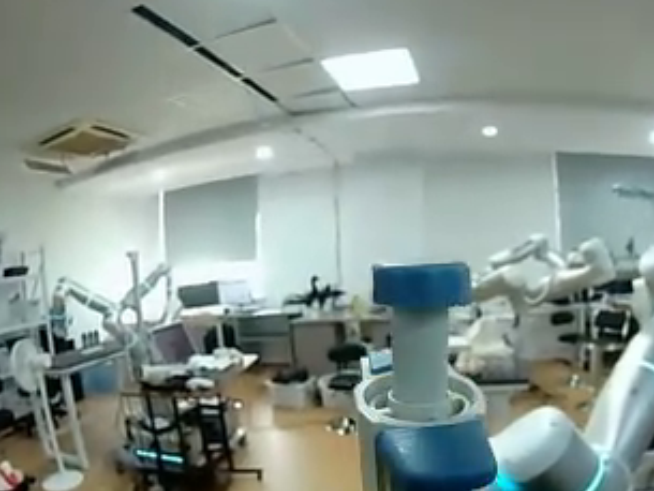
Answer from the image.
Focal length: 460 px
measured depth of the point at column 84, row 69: 2505mm
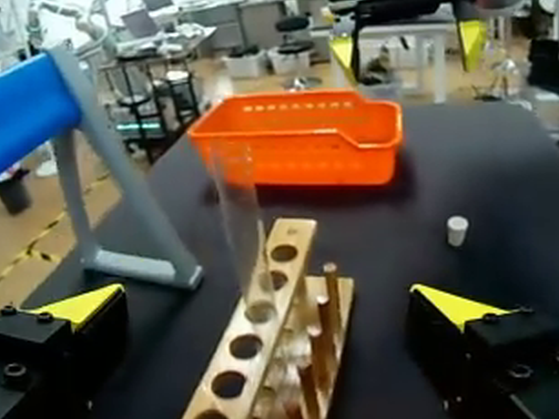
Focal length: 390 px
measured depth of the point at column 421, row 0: 286mm
